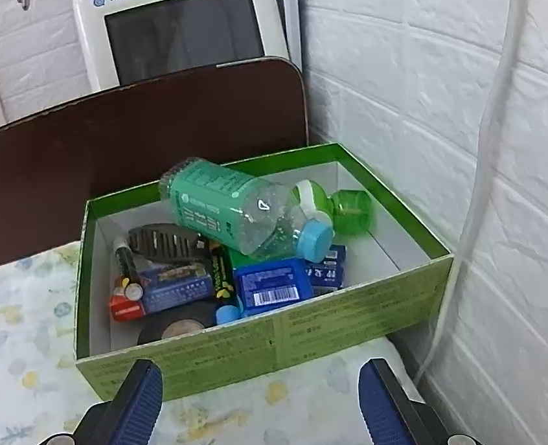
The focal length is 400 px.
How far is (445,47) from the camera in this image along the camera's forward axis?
23.8 cm

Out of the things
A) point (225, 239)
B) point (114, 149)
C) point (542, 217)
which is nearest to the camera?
point (542, 217)

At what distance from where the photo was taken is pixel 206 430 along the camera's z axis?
0.249 metres

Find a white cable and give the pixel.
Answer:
(492, 112)

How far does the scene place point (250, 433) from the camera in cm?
24.5

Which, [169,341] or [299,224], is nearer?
[169,341]

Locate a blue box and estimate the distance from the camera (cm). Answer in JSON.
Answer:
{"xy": [272, 287], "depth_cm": 31.1}

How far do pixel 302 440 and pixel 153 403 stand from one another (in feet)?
0.598

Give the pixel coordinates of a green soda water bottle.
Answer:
(233,209)

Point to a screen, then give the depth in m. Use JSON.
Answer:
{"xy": [188, 28], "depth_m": 0.408}

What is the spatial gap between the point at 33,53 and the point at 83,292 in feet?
2.358

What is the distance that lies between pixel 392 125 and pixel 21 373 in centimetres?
39.3

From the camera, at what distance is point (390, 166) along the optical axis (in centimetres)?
34.4

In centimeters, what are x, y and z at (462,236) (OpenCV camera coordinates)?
(14.1, 0.8, 27.5)

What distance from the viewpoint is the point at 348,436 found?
23.9cm

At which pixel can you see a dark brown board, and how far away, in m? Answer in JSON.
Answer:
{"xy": [6, 170], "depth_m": 0.355}

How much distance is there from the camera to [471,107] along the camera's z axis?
234mm

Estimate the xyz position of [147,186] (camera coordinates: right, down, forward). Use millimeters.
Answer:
(-135, -41, 413)

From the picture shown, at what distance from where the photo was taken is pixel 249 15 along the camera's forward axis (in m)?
0.426

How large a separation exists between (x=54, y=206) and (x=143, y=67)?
0.183 metres

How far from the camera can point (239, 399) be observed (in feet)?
0.879

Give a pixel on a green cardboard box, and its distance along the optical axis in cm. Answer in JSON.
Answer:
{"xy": [265, 345], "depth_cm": 26.6}
